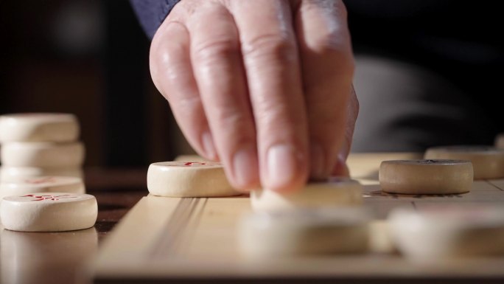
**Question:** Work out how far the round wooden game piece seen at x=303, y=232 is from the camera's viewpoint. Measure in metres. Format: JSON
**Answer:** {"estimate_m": 0.363}

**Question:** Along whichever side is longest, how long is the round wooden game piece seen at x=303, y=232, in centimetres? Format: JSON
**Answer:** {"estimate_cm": 4.0}

